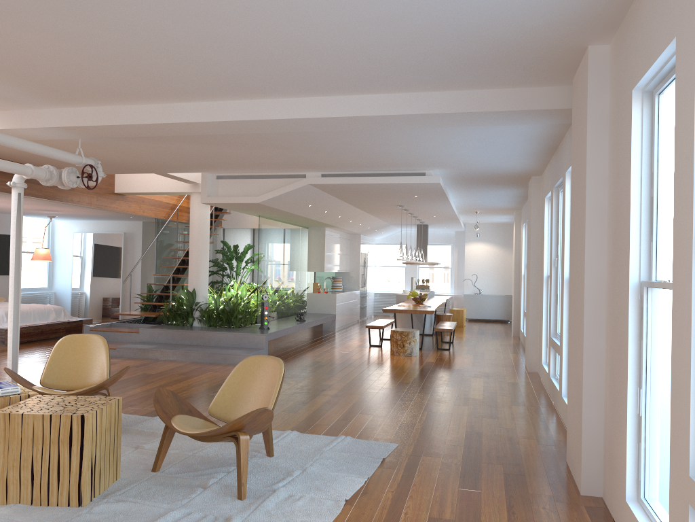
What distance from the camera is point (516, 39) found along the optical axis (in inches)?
145

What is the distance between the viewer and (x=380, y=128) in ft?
17.6

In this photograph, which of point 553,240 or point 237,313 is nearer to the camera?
point 553,240

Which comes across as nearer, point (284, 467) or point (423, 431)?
point (284, 467)

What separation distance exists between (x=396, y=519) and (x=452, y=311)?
457 inches

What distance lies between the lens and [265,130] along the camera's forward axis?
5.56 metres

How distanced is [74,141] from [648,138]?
5.79 metres

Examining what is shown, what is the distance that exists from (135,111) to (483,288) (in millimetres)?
13027

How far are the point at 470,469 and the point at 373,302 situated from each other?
13408 millimetres

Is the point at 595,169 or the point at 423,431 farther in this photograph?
the point at 423,431

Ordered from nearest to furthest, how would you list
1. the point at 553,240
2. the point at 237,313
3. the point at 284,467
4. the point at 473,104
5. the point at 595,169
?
the point at 595,169
the point at 284,467
the point at 473,104
the point at 553,240
the point at 237,313

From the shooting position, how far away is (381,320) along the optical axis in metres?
11.6

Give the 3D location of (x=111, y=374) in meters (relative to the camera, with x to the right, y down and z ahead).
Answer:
(-2.91, 1.40, 7.42)

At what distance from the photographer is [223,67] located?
433 centimetres

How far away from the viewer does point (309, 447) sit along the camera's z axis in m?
4.59

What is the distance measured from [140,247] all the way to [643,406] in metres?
12.4

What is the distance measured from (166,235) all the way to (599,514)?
33.8ft

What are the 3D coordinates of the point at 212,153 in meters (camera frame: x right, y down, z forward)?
(-1.60, -1.28, 7.16)

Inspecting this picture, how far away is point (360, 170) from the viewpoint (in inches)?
321

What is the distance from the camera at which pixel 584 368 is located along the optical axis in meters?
3.74

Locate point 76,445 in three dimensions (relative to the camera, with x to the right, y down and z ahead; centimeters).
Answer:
(-152, 103, 337)

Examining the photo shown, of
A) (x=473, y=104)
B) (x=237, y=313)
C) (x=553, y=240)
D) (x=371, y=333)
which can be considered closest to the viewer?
(x=473, y=104)

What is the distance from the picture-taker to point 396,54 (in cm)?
400
